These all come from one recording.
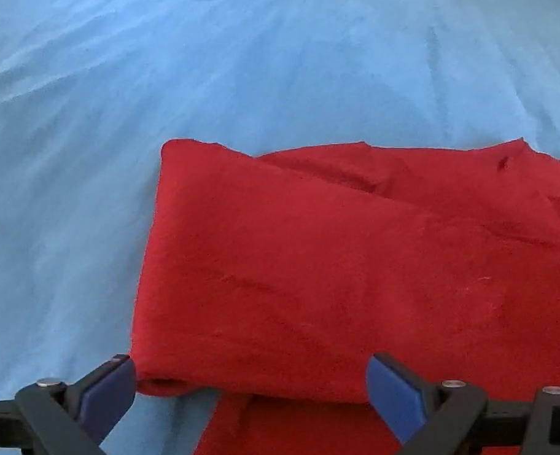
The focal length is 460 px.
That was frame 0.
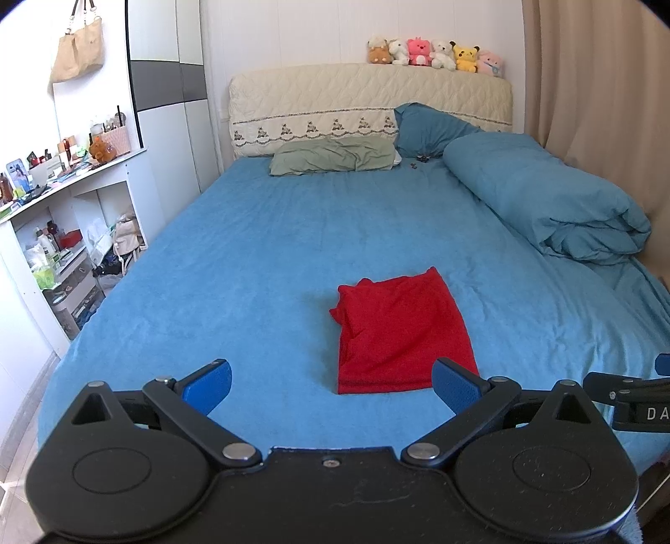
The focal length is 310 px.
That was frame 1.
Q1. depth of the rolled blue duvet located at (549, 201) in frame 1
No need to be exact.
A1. 0.67 m

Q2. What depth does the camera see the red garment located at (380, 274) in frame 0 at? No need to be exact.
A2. 0.22 m

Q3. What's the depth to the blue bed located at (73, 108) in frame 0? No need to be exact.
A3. 0.30 m

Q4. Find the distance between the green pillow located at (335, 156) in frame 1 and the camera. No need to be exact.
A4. 1.39 m

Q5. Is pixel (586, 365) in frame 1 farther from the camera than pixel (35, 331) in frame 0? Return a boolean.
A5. True

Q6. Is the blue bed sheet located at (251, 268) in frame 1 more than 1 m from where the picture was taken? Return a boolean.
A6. False

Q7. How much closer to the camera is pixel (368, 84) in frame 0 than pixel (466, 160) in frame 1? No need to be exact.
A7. 0.73 m

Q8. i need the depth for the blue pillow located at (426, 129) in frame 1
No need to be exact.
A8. 1.49 m

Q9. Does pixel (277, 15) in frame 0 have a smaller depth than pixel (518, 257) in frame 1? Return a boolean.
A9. True

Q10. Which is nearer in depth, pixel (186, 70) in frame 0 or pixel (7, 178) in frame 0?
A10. Pixel (7, 178) in frame 0

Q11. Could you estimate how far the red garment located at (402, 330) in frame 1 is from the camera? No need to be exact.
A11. 0.52 m

